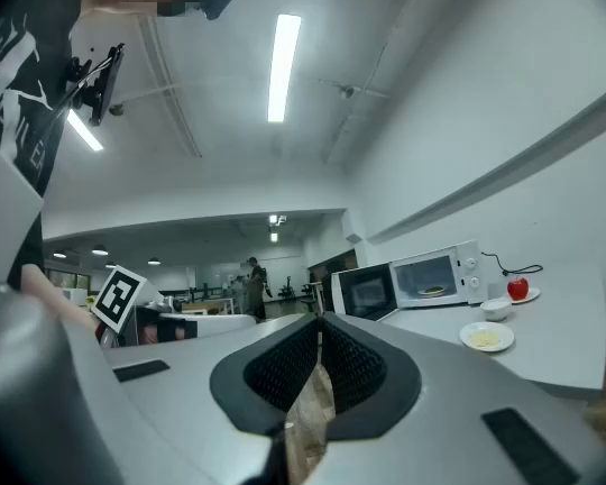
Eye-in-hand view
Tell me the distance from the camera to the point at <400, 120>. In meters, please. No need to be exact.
approx. 1.6m
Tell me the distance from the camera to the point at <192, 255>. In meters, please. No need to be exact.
approx. 4.4m
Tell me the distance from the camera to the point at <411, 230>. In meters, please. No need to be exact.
approx. 2.0m
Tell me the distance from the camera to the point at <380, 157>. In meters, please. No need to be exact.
approx. 2.1m
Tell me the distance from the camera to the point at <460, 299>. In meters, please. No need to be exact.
approx. 0.5m
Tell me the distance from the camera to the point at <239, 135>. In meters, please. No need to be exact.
approx. 2.4m
